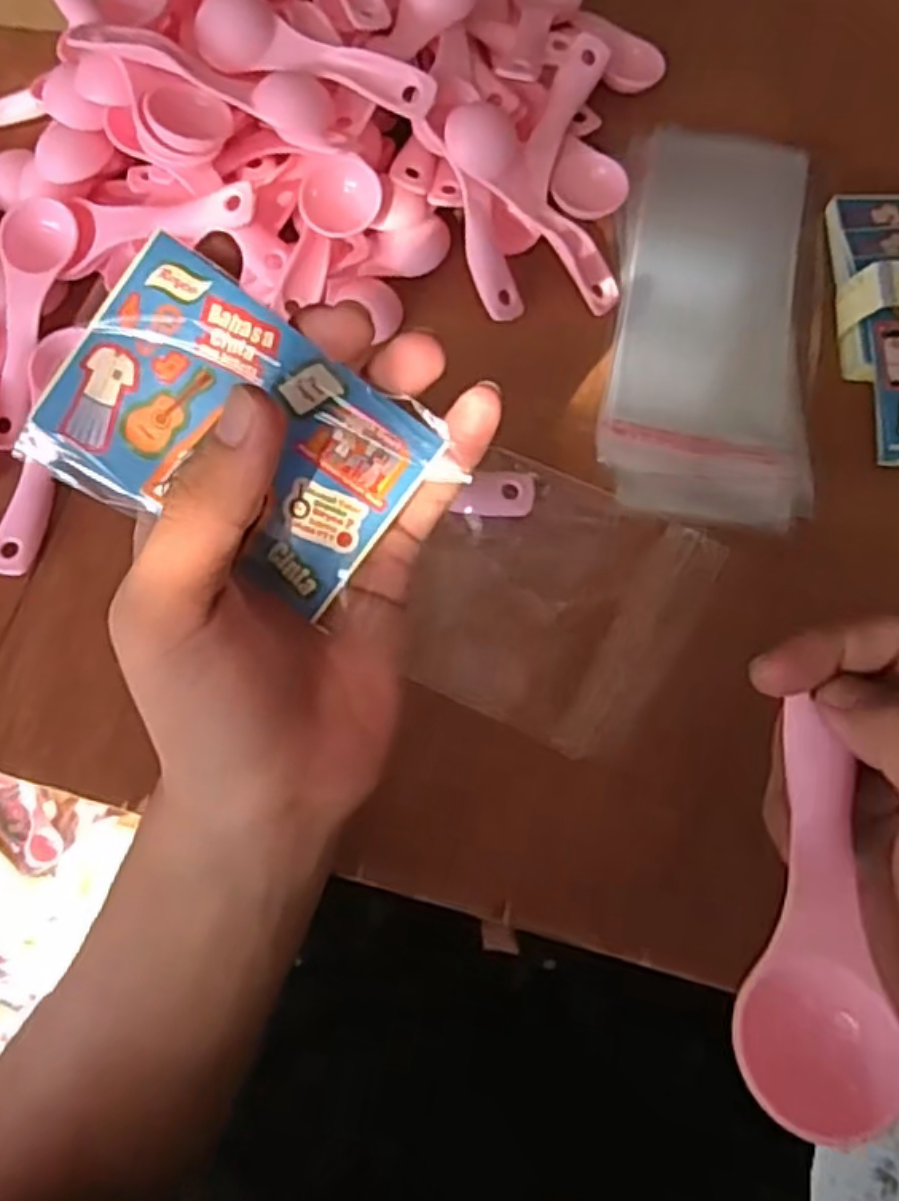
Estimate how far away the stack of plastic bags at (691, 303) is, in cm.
41.2
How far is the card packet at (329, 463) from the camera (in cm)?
23.1
